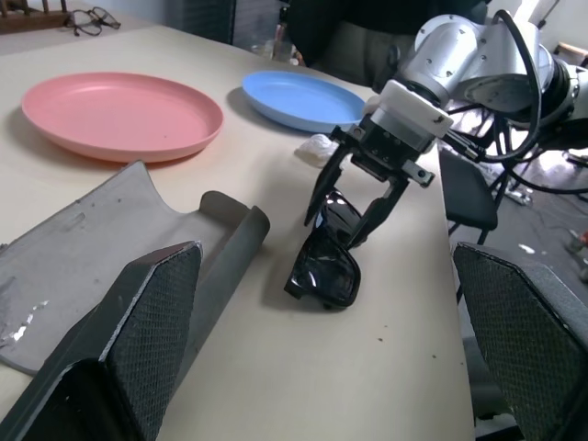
| 3D distance between the sunglasses at <325, 262> and the spot at <115, 387> | 0.20 meters |
| the sunglasses at <325, 262> range from camera | 0.25 meters |
| the spot at <371, 423> camera depth | 0.19 meters |
| closer to viewer the spot at <371, 396> vs the spot at <142, 336> | the spot at <142, 336> |
